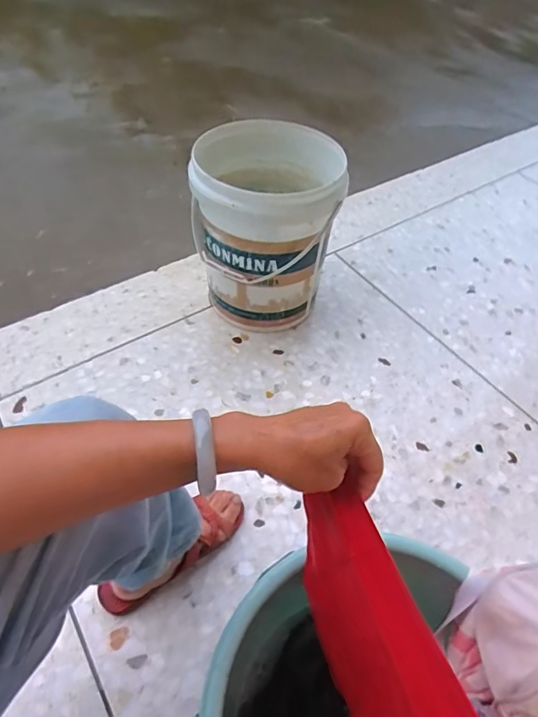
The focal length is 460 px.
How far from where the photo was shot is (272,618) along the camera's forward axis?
57.4 centimetres

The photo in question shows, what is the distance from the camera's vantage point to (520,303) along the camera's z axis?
1.197 metres

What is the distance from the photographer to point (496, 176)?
64.13 inches

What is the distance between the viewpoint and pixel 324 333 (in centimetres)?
108.4

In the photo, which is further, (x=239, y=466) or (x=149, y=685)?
(x=149, y=685)

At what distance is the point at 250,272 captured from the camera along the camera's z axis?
3.101ft

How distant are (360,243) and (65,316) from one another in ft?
2.691

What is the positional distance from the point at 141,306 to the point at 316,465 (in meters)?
0.901

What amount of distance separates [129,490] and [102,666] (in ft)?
1.684

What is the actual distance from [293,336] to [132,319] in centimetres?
38.6

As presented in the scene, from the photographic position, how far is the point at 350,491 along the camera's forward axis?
377 millimetres

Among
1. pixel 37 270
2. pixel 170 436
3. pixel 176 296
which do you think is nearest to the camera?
pixel 170 436

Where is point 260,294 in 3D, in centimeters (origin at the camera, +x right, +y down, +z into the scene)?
(-1.8, -13.6, 97.7)

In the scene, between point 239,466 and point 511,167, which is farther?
point 511,167

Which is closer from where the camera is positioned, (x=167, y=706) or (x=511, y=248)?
(x=167, y=706)

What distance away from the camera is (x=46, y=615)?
1.119 ft

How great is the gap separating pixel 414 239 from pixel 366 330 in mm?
419

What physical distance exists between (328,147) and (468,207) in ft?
2.295

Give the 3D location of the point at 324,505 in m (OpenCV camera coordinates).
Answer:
(0.048, 0.126, 0.397)

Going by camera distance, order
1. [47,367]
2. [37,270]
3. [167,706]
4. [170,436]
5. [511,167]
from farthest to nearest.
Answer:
[511,167]
[37,270]
[47,367]
[167,706]
[170,436]

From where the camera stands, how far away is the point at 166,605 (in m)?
0.713

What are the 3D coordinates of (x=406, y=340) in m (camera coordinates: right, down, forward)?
(0.328, -0.042, 1.084)

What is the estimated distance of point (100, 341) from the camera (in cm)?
104.8
